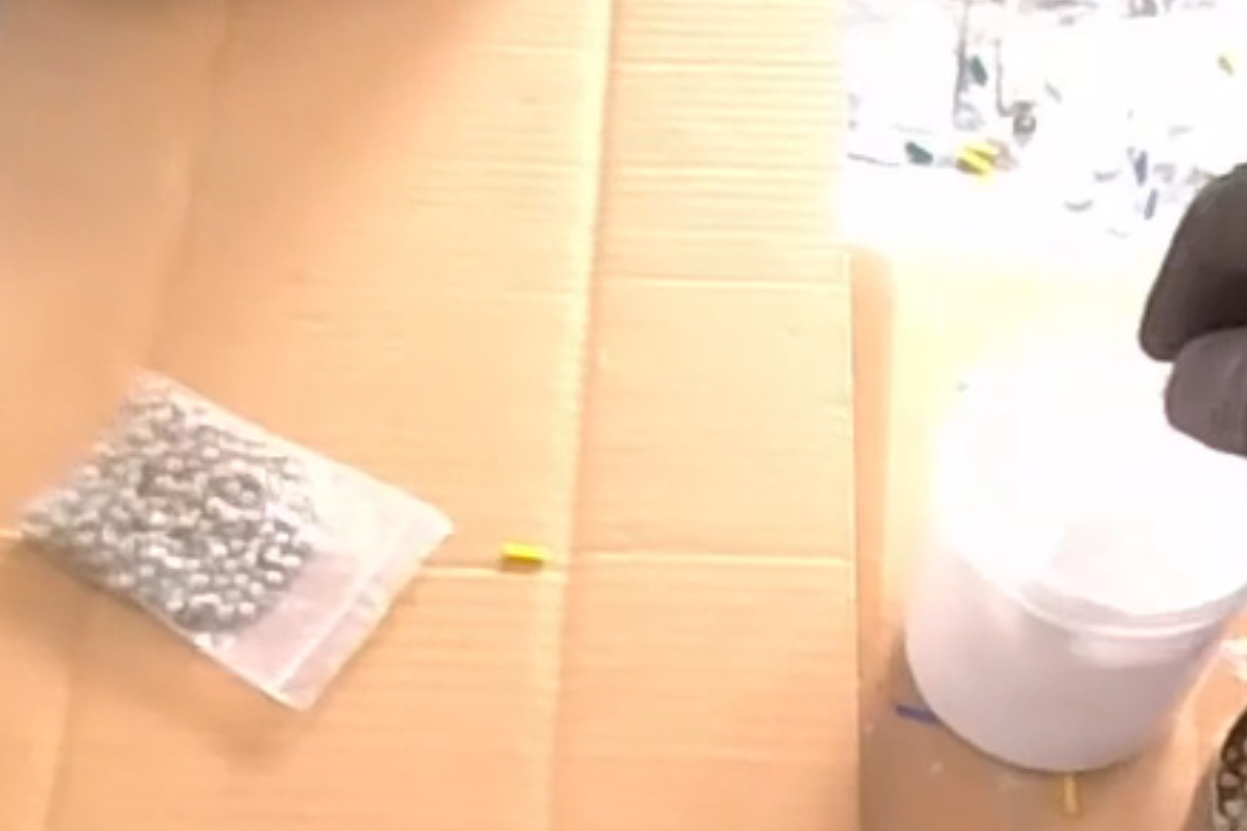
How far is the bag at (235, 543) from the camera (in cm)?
54.6
